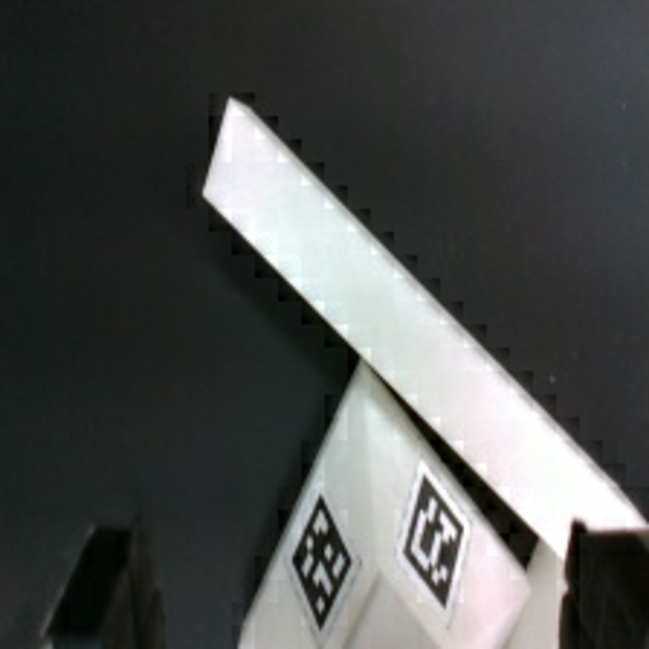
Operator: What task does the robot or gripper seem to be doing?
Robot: Handling or assembling pale pieces
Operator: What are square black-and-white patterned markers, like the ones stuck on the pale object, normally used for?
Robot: They let a camera identify an object and track its position and orientation.
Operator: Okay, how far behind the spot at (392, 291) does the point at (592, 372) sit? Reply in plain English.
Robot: 3.0 centimeters more distance.
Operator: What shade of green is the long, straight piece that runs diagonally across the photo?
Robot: The long diagonal piece isn't green; it is white.
